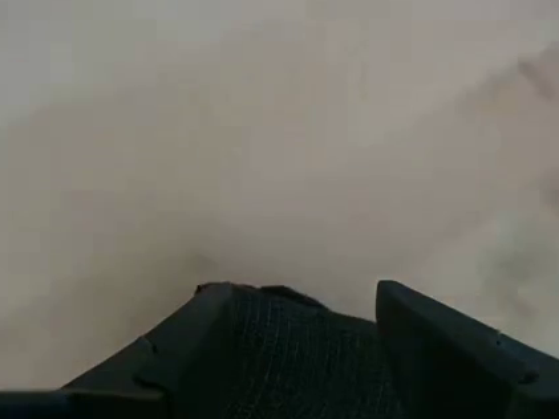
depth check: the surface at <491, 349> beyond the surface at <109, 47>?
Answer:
No.
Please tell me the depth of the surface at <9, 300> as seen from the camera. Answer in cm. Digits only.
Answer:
11.2
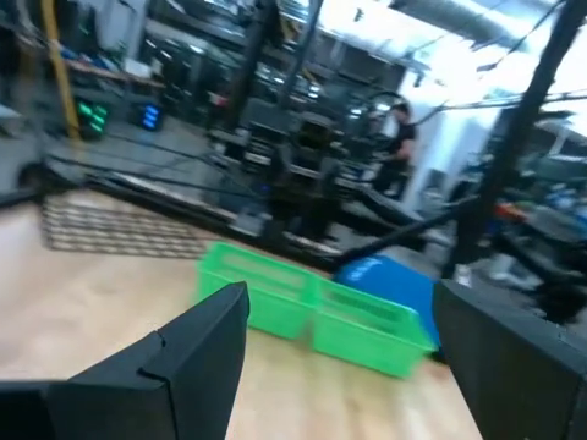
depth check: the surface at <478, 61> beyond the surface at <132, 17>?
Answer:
No.
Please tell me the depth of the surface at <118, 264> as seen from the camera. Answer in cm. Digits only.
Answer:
53.4
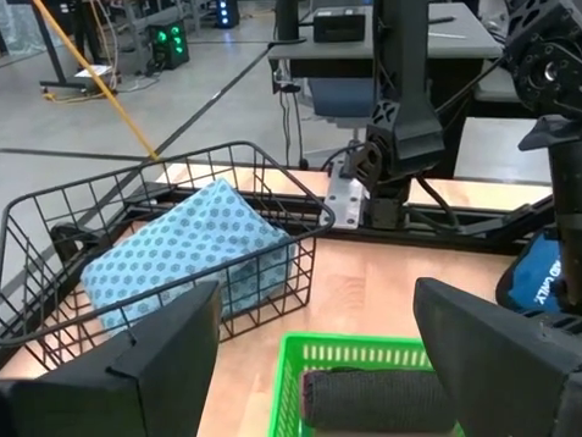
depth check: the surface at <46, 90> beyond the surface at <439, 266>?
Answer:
Yes.
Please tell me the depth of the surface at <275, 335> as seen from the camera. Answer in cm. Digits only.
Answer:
41.3
